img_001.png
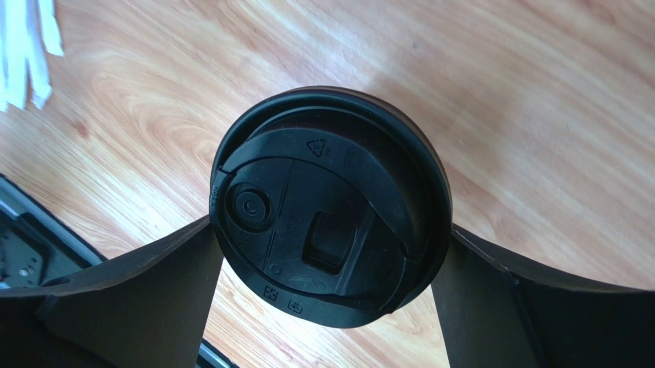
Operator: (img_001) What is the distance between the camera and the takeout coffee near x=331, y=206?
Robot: about 10.4 centimeters
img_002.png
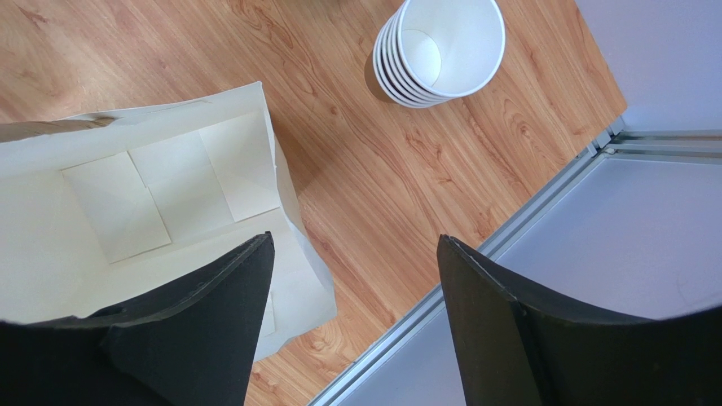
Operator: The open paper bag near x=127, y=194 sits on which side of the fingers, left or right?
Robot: left
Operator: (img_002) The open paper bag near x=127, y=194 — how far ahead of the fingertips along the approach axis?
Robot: about 16.7 centimeters
